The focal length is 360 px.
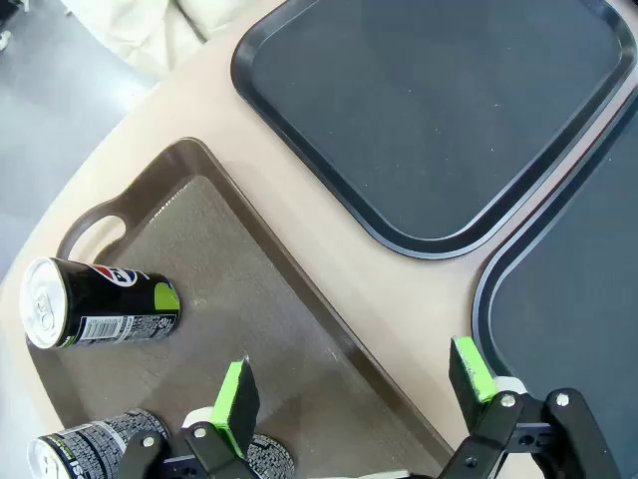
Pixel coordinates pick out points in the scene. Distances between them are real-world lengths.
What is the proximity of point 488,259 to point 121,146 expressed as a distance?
13.23 inches

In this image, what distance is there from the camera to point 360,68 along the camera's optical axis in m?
0.265

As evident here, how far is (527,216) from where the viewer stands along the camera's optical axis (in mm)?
226

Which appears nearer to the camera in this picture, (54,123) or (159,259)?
(159,259)

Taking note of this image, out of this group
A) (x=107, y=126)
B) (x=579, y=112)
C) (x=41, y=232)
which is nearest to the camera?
(x=579, y=112)

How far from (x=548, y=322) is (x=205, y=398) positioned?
25.9cm

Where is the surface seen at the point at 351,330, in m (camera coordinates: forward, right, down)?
(0.237, 0.022, 0.058)

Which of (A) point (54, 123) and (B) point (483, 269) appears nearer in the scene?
(B) point (483, 269)

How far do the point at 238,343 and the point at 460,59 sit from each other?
0.280 metres

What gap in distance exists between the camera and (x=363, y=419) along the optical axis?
23.0cm

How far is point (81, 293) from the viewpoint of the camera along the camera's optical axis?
166mm

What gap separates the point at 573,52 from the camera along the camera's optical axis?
0.229m

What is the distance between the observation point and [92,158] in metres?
0.315

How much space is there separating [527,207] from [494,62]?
0.122 metres

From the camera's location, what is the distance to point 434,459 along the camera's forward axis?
0.709 ft

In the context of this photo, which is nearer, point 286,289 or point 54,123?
point 286,289

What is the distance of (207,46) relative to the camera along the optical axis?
0.992 ft

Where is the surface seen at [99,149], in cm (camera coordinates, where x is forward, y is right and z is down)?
(31.4, -22.5, -9.7)

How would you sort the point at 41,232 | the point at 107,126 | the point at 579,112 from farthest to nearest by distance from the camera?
the point at 107,126 > the point at 41,232 > the point at 579,112

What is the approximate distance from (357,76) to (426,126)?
6.9 centimetres

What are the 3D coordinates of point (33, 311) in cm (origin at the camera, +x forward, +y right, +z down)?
(15.9, -16.4, 3.9)

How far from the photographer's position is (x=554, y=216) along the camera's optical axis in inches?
8.72

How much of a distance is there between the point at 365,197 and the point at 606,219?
0.621 feet
